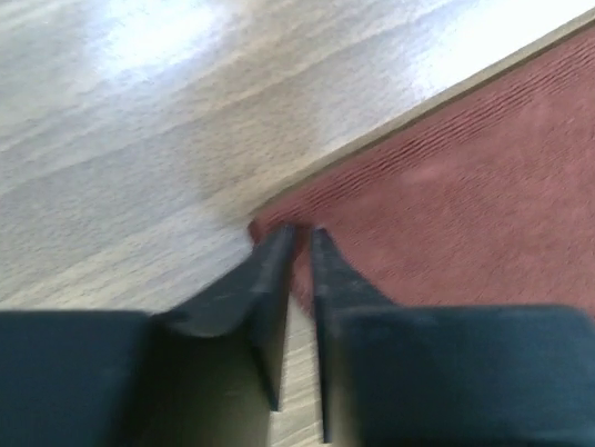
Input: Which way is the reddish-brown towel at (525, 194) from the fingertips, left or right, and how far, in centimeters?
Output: Right 8.7cm.
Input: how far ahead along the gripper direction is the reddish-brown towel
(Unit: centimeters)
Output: Roughly 2.2cm.
